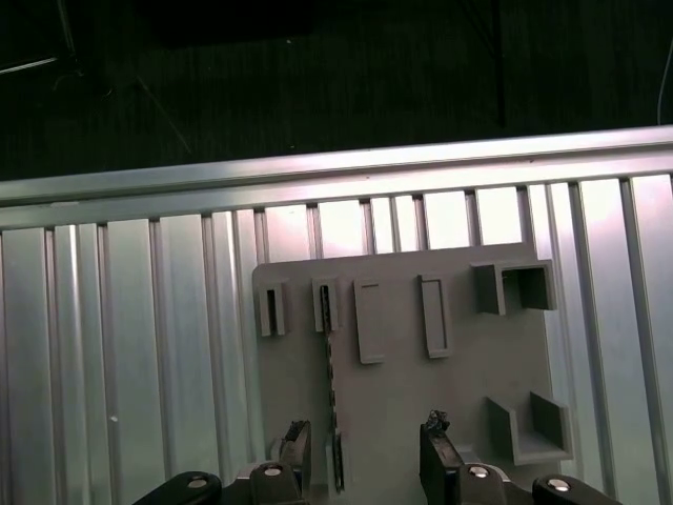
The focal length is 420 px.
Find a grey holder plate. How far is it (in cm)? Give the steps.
Position in the image: (416, 346)
Endpoints: (262, 390), (547, 367)
Span in pixels = sqrt((547 - 262)^2 + (390 - 367)^2) = 286 px
True span ≈ 20.5 cm
Depth = focal length * true span / span in pixels = 420 * 20.5 / 286 = 30.1 cm
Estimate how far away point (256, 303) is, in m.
0.297
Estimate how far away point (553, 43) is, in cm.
111.9
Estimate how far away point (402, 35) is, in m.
1.107
